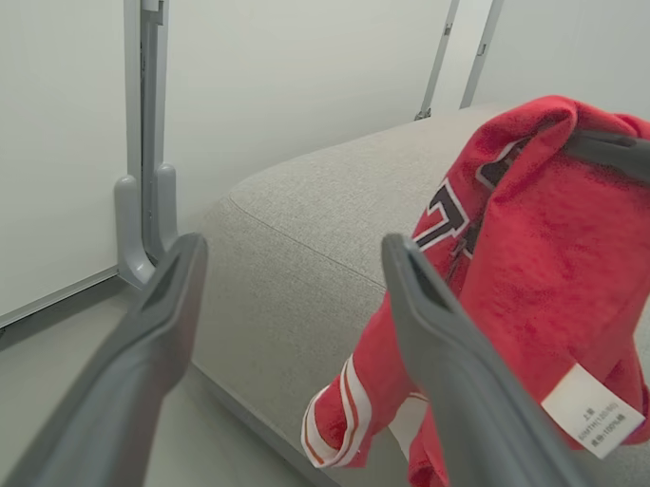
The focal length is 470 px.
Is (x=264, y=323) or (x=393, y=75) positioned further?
(x=393, y=75)

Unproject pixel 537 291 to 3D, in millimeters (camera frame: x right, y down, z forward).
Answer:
(94, 21, 208)

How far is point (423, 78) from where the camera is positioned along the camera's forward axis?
145.5 centimetres

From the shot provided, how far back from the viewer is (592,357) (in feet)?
0.657

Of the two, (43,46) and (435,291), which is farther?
(43,46)

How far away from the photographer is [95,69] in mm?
599

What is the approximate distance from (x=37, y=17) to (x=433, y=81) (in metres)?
1.252

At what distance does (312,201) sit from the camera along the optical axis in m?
0.499

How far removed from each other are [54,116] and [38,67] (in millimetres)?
65

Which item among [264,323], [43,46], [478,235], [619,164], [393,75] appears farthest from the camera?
[393,75]

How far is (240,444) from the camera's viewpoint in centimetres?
63.7

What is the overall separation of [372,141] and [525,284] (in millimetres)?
514

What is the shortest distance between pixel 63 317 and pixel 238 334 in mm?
434

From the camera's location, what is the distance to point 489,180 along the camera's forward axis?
0.713 feet

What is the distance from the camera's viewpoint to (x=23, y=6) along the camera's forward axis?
1.626 feet

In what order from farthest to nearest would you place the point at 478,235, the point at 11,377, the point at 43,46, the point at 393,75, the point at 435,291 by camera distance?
the point at 393,75 → the point at 11,377 → the point at 43,46 → the point at 478,235 → the point at 435,291

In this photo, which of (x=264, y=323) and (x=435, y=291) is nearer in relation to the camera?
(x=435, y=291)

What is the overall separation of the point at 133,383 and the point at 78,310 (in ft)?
2.707

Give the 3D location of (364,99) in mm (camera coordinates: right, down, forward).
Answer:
(106, -386, 1221)

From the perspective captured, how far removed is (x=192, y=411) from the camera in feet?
2.185

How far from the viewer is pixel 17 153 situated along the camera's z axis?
1.849 feet

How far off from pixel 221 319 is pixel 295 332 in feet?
0.353

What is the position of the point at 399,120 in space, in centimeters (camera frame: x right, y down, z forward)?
(23.7, -39.2, 145.3)
